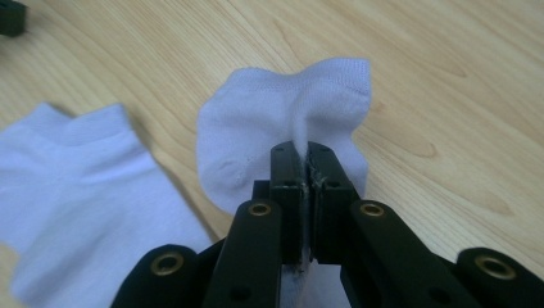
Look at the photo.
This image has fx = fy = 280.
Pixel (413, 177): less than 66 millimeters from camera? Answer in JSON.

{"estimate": false}

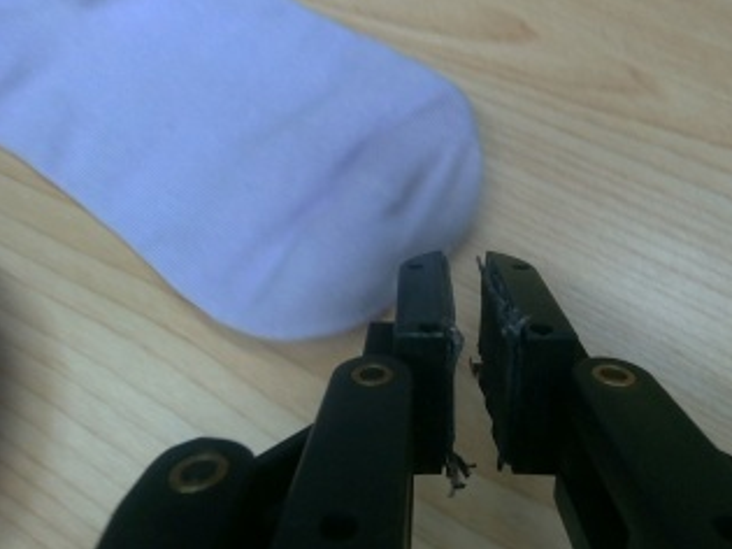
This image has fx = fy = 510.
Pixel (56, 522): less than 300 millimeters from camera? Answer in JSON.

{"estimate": true}

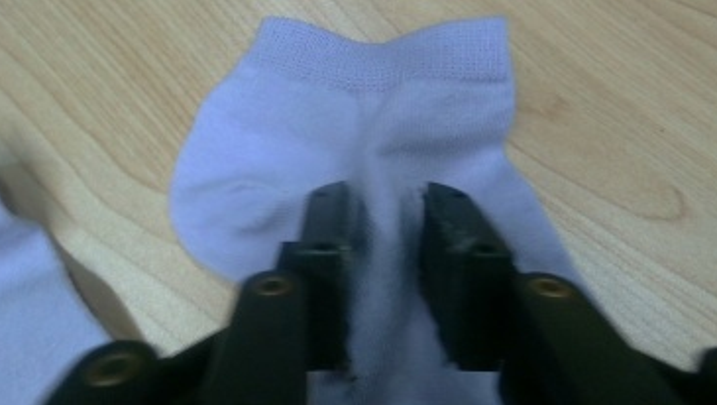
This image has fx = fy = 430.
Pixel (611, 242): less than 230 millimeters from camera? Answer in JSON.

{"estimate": true}

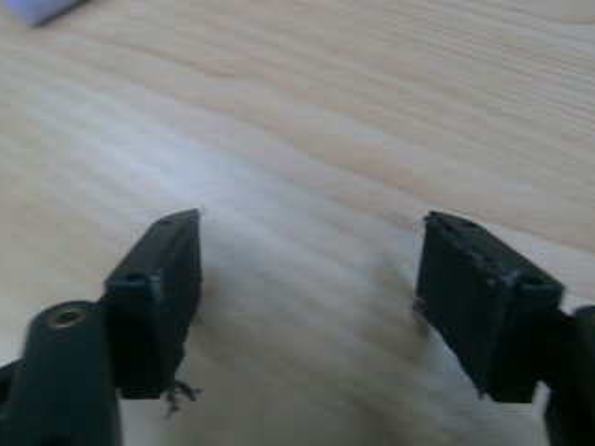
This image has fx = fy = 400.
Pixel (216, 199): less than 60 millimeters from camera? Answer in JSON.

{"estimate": false}

